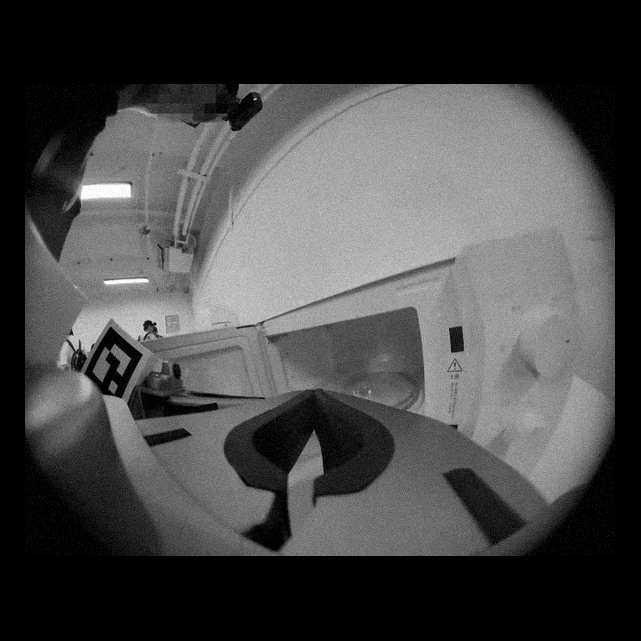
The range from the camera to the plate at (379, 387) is 30.2cm.
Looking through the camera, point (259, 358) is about 29.0cm away.
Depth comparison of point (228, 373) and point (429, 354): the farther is point (228, 373).
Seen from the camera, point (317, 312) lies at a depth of 19.8cm.
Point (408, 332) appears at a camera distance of 32.6cm.
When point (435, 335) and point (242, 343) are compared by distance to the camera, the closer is point (435, 335).
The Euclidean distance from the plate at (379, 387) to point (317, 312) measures 25.1cm.
